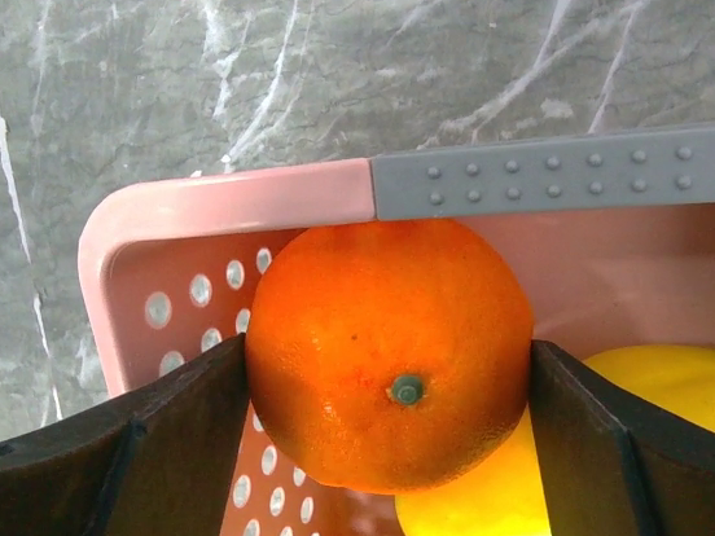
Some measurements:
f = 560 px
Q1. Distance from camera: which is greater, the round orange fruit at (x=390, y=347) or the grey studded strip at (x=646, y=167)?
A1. My answer is the round orange fruit.

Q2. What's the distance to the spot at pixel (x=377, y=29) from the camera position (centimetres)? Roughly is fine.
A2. That's 17 centimetres.

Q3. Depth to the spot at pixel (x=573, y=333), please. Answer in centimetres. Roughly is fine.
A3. 17 centimetres.

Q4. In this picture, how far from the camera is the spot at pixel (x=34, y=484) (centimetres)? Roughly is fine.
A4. Maybe 6 centimetres.

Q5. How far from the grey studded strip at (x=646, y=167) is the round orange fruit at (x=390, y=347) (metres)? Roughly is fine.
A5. I get 0.06 metres.

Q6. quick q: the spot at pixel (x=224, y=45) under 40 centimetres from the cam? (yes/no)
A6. Yes

